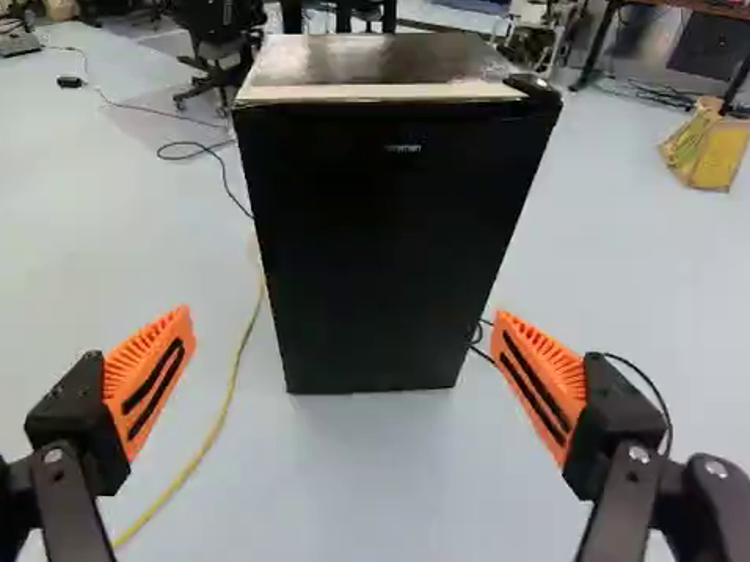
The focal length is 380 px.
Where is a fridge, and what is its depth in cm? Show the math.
Position in the image: (383, 239)
Edge pixels: (252, 217), (525, 204)
Size in the image = √((525 - 252)² + (217 - 204)²) = 273 px
Real size ≈ 45.6 cm
Depth = focal length × real size / size in the image = 380 × 45.6 / 273 = 63.5 cm
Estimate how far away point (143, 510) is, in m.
0.81
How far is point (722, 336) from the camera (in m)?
1.18
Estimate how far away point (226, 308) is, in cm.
123.3
